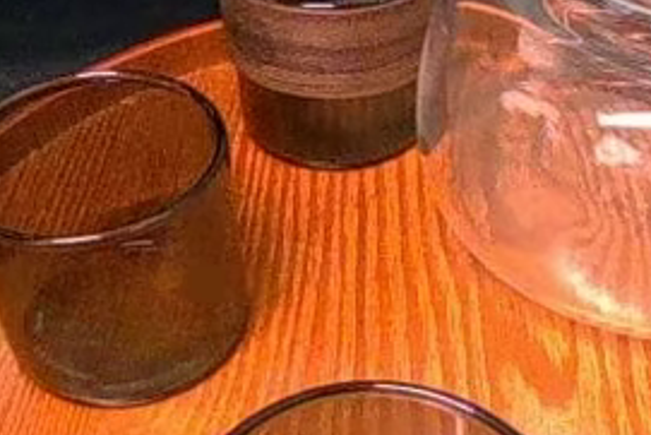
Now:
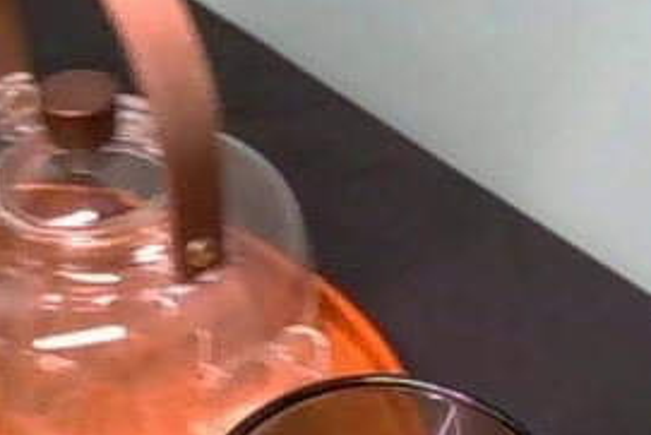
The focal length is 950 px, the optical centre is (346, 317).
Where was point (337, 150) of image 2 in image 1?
out of view
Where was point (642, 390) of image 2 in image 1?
out of view
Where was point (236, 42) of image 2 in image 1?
out of view
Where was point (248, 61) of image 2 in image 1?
out of view
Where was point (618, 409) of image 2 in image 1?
out of view
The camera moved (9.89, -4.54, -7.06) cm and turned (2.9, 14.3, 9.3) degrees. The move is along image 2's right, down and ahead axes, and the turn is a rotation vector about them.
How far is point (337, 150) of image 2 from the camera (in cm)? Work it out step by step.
In image 1: out of view, so can't triangulate
Estimated depth ≈ 49.7 cm
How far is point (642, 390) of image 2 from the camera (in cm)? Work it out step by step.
In image 1: out of view, so can't triangulate
Estimated depth ≈ 37.9 cm
